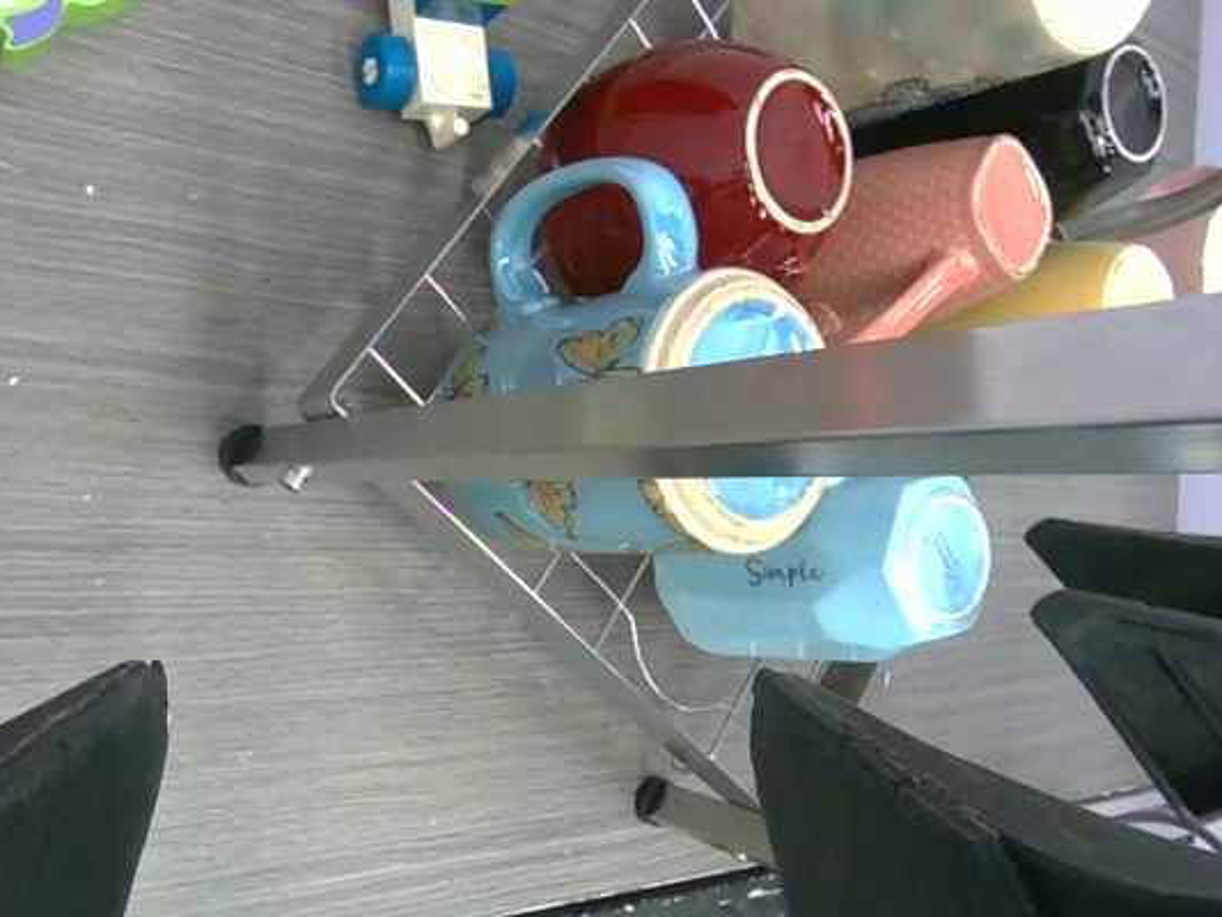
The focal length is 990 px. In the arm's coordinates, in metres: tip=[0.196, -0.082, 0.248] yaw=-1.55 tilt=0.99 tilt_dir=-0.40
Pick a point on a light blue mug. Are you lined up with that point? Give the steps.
Light blue mug: at (867, 590)
Spot straight below the gripper: (110, 601)
Error right in the picture ≈ 0.221 m
Error up in the picture ≈ 0.003 m
Picture right, in the arm's axes = (cos(yaw), sin(yaw)) = (cos(-1.55), sin(-1.55)) = (0.021, -1.000)
Picture up, in the arm's axes = (-sin(yaw), cos(yaw)) = (1.000, 0.021)
Move = error right × picture right + error up × picture up = 0.221 × (0.021, -1.000) + 0.003 × (1.000, 0.021) = (0.008, -0.221) m
New position = tip + move = (0.196, -0.082) + (0.008, -0.221) = (0.204, -0.303) m
Distance to move = √(0.008² + (-0.221)²) = 0.221 m
Lined up (within 0.02 m)? 0.221 ≥ 0.02, so no
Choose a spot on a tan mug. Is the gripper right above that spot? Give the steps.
Tan mug: at (941, 230)
Spot straight below the gripper: (110, 601)
Error right in the picture ≈ 0.271 m
Error up in the picture ≈ 0.138 m
Picture right, in the arm's axes = (cos(yaw), sin(yaw)) = (cos(-1.55), sin(-1.55)) = (0.021, -1.000)
Picture up, in the arm's axes = (-sin(yaw), cos(yaw)) = (1.000, 0.021)
Move = error right × picture right + error up × picture up = 0.271 × (0.021, -1.000) + 0.138 × (1.000, 0.021) = (0.144, -0.268) m
New position = tip + move = (0.196, -0.082) + (0.144, -0.268) = (0.340, -0.350) m
Distance to move = √(0.144² + (-0.268)²) = 0.304 m
Lined up (within 0.02 m)? 0.304 ≥ 0.02, so no
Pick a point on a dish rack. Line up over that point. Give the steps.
Dish rack: at (1003, 400)
Spot straight below the gripper: (110, 601)
Error right in the picture ≈ 0.043 m
Error up in the picture ≈ 0.037 m
Picture right, in the arm's axes = (cos(yaw), sin(yaw)) = (cos(-1.55), sin(-1.55)) = (0.021, -1.000)
Picture up, in the arm's axes = (-sin(yaw), cos(yaw)) = (1.000, 0.021)
Move = error right × picture right + error up × picture up = 0.043 × (0.021, -1.000) + 0.037 × (1.000, 0.021) = (0.038, -0.042) m
New position = tip + move = (0.196, -0.082) + (0.038, -0.042) = (0.234, -0.124) m
Distance to move = √(0.038² + (-0.042)²) = 0.057 m
Lined up before the move (within 0.02 m)? 0.057 ≥ 0.02, so no
